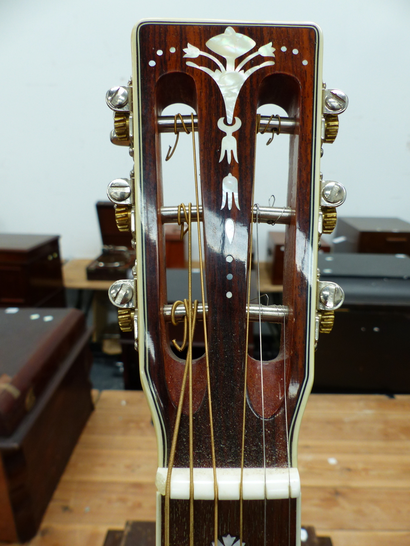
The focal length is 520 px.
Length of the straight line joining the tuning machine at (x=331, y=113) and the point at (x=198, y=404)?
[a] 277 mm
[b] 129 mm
[b]
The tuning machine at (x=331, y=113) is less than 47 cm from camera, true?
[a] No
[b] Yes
[b]
